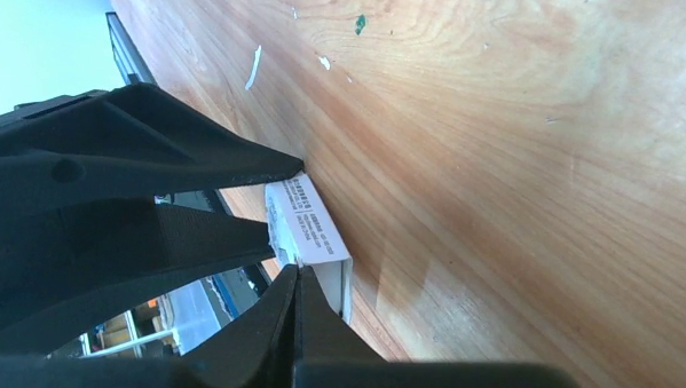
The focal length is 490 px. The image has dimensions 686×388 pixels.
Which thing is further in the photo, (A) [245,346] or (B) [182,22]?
(B) [182,22]

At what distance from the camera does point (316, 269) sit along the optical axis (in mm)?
149

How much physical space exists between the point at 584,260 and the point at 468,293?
35 mm

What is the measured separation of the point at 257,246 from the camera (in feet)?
0.65

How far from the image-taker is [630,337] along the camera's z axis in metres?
0.08

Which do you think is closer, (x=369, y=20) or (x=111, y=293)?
(x=369, y=20)

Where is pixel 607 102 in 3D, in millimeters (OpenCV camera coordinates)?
(42, -14, 80)

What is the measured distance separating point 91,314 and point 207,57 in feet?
0.54

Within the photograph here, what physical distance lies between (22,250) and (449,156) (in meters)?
0.15

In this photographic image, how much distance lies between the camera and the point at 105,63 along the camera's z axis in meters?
0.76

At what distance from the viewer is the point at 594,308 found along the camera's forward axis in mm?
89

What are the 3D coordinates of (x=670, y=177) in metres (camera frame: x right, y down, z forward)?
(0.047, -0.002, 0.074)

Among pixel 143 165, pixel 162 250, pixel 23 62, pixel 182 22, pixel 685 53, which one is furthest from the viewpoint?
pixel 23 62

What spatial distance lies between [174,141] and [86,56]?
671 mm

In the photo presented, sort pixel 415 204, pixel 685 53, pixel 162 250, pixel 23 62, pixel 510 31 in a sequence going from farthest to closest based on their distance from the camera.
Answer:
1. pixel 23 62
2. pixel 162 250
3. pixel 415 204
4. pixel 510 31
5. pixel 685 53

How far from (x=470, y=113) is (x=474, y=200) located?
0.76 inches

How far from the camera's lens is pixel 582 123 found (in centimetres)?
8.4

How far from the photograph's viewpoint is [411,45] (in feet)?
0.39

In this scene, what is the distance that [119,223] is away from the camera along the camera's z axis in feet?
0.67

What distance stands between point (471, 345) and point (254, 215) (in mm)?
168

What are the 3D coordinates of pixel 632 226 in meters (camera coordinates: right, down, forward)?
(0.046, 0.005, 0.080)

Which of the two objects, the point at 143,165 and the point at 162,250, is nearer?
the point at 143,165

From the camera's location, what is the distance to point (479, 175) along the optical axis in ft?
0.35
